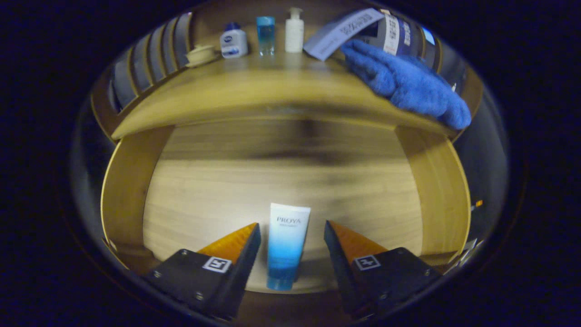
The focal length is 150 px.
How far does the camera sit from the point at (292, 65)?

It's 18.1 cm away.

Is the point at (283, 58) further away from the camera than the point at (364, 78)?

yes

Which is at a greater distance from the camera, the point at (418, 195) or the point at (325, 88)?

The point at (418, 195) is farther.

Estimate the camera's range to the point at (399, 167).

I'd say 23.0 cm.

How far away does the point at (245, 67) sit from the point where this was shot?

It's about 17.7 cm away.

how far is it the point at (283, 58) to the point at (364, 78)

Looks like 18.9 cm.

